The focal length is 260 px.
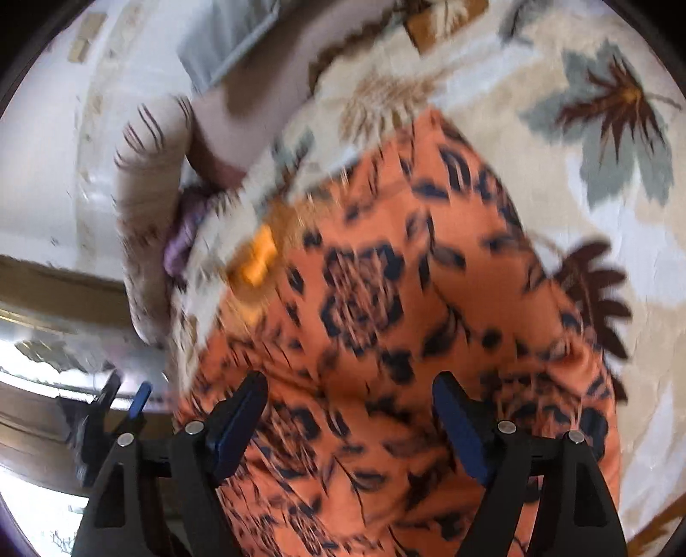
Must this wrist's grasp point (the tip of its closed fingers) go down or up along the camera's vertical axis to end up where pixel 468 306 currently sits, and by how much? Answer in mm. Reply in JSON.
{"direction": "up", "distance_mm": 34}

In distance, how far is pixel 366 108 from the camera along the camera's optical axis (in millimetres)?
231

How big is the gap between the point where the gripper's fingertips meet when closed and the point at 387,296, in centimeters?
5.6

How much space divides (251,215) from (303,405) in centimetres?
32.1

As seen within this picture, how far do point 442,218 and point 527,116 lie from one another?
103mm

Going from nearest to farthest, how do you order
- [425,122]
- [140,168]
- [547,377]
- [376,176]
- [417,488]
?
[547,377] → [417,488] → [425,122] → [376,176] → [140,168]

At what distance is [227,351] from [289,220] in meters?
0.185

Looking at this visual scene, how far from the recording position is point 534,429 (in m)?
0.089

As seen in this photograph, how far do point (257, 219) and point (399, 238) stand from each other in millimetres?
279

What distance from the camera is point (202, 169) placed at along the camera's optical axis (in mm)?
459

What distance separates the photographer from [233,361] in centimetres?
28.6

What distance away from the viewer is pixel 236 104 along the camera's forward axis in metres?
0.334

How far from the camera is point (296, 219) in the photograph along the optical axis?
0.248m

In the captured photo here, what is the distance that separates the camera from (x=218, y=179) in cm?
47.4

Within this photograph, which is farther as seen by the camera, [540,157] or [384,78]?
[384,78]

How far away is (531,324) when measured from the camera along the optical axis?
97 millimetres

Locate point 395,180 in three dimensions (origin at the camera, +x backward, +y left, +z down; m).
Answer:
(-0.171, -0.034, -0.086)

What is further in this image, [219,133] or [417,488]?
[219,133]

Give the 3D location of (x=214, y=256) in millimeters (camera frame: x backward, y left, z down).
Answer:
(-480, 269, -92)

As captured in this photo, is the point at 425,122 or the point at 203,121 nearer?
the point at 425,122

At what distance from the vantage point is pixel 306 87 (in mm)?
314

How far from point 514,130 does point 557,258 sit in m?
0.091

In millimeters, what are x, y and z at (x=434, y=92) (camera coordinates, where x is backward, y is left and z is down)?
(-166, -75, -181)

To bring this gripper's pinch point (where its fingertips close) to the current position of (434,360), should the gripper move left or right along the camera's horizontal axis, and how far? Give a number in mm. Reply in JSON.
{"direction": "right", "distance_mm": 46}

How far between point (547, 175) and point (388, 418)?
0.177 metres

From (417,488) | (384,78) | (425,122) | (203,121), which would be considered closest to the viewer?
(417,488)

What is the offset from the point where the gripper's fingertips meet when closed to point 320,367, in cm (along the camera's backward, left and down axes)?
(-6.7, 2.2, 1.4)
